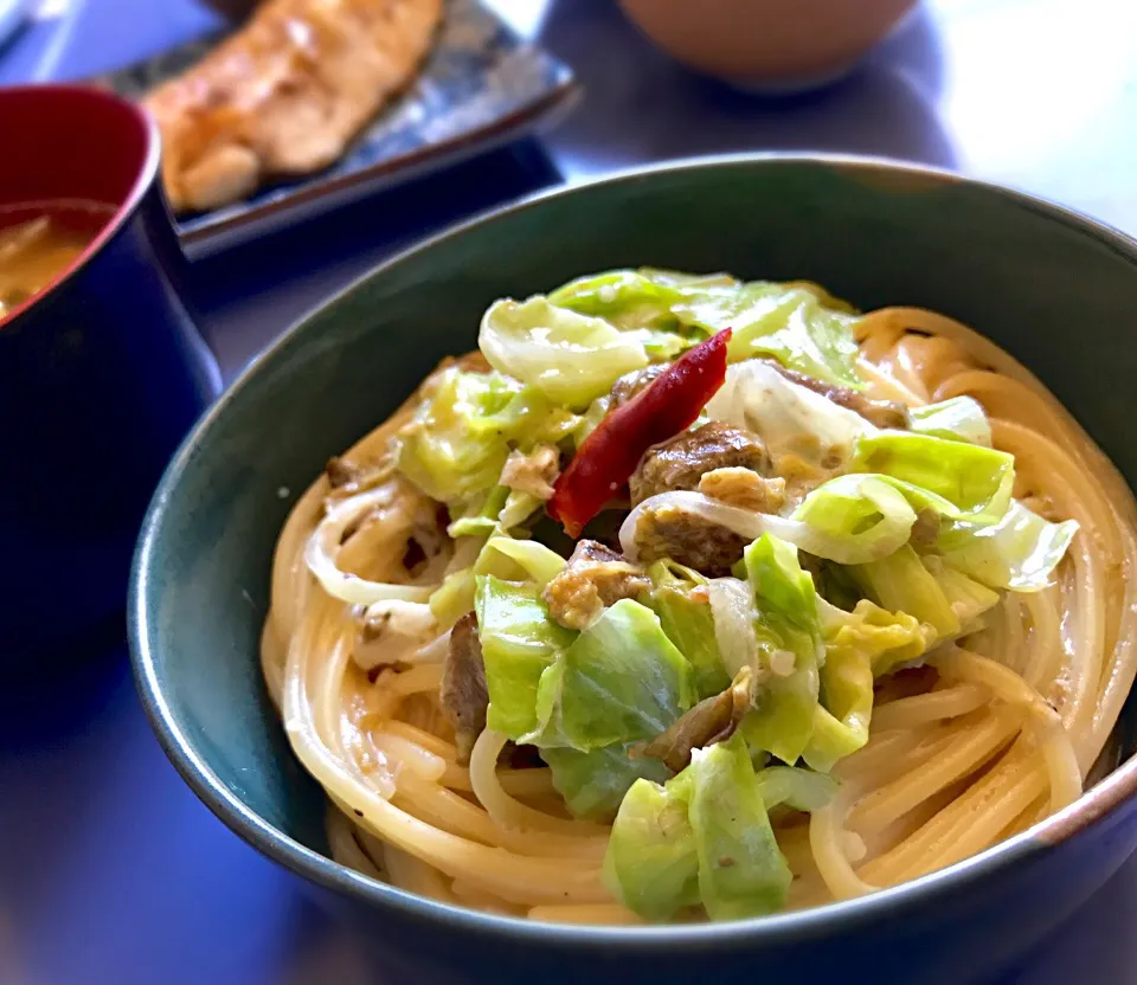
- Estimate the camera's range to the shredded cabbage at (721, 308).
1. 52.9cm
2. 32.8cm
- 2
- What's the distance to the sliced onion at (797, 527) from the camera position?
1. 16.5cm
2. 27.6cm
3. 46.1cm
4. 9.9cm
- 2
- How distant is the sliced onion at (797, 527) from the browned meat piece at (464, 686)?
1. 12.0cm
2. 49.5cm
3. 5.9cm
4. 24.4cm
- 3
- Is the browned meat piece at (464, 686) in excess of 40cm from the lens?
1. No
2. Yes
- 1
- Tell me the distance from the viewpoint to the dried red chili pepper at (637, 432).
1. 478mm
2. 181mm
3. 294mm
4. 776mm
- 3
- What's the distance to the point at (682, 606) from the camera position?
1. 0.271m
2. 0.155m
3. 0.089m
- 1
